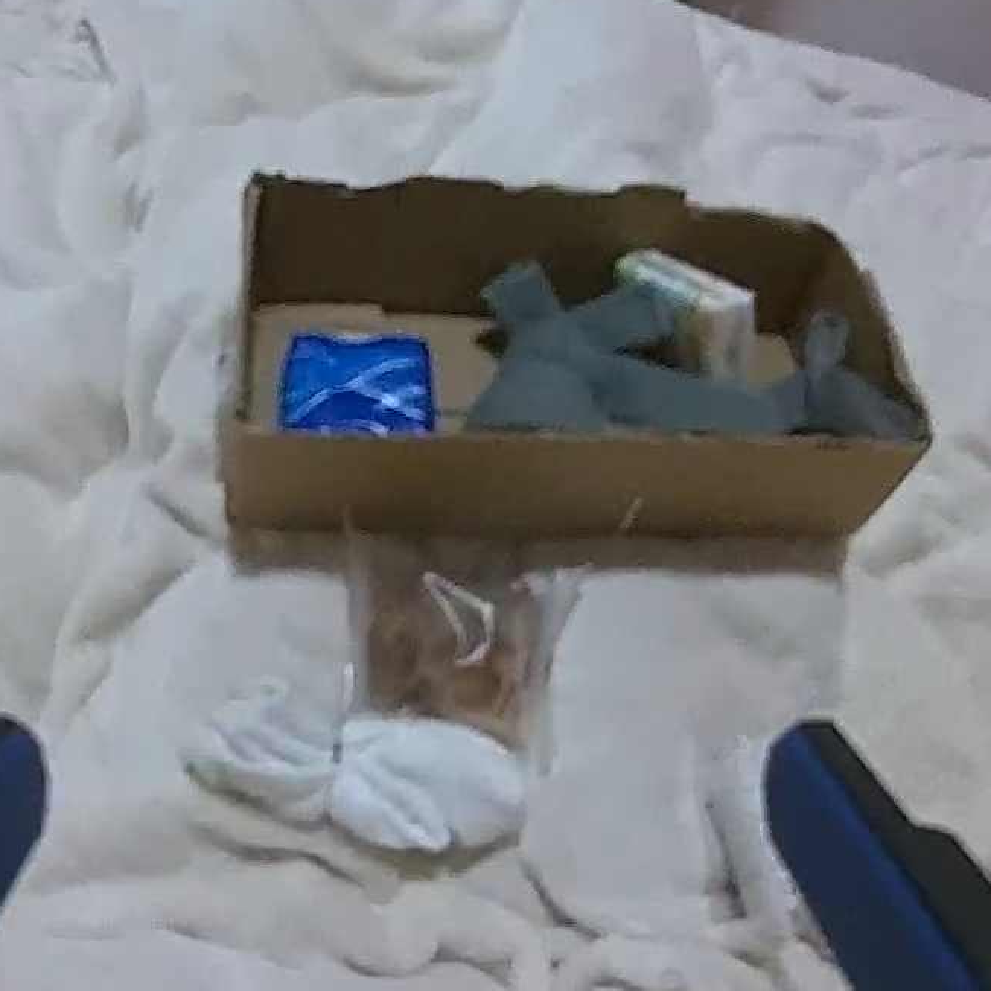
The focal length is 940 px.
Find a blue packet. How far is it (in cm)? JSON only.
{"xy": [334, 382], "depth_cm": 35.0}
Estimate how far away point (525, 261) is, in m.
0.381
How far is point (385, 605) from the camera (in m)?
0.304
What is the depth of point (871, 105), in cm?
89.0
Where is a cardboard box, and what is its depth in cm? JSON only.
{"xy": [334, 259], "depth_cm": 37.4}
